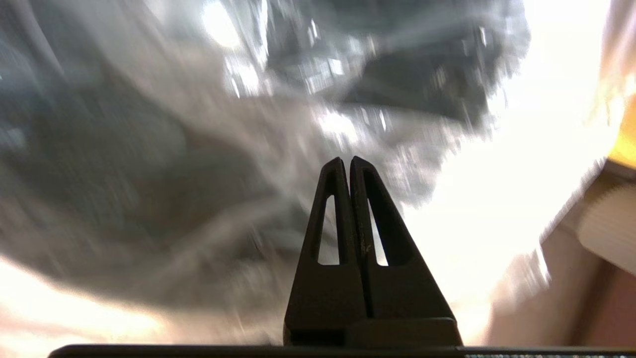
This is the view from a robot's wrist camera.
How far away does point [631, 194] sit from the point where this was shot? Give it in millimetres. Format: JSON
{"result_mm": 552}
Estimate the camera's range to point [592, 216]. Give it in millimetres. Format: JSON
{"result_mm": 583}
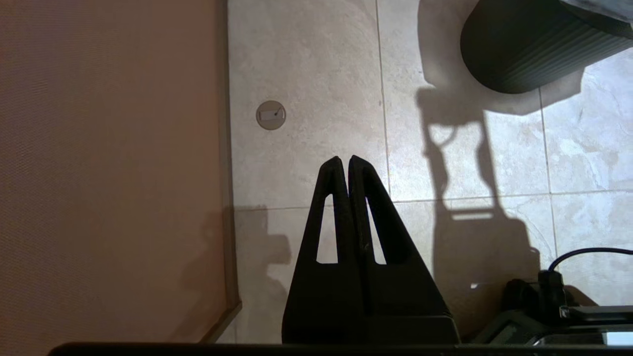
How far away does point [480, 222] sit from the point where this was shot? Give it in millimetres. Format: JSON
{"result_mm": 603}
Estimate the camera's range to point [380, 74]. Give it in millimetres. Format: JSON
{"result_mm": 630}
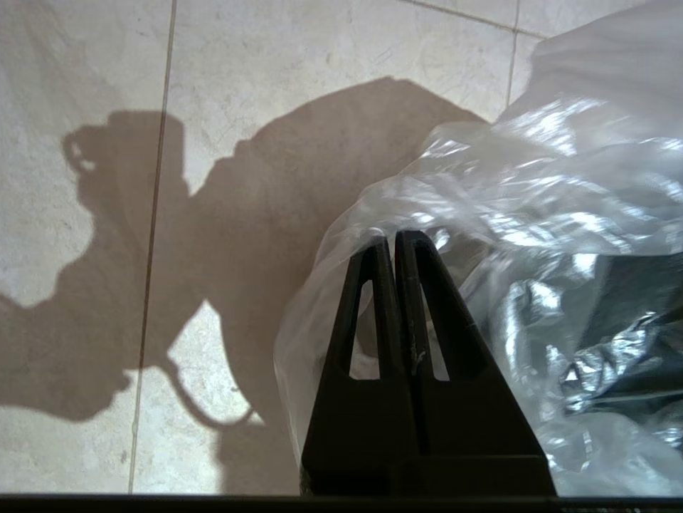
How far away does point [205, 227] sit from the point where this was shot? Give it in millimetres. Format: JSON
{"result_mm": 390}
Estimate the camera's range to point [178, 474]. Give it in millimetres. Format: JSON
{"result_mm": 391}
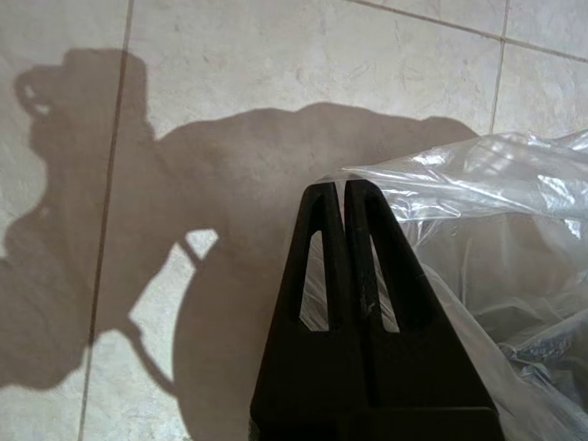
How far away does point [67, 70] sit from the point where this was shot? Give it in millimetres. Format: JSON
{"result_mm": 319}
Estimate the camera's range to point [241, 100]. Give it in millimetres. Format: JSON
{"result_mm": 354}
